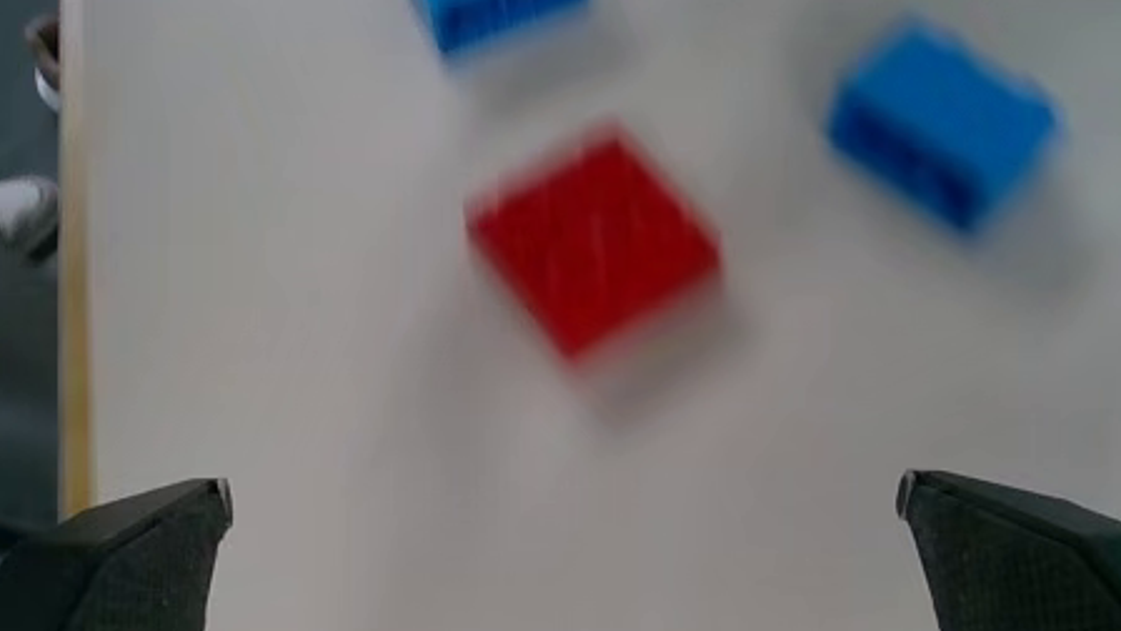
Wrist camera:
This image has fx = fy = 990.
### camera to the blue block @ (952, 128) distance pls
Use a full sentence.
Along the camera's viewing axis, the blue block @ (952, 128) is 169 mm out.

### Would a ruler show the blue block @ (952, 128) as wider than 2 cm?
yes

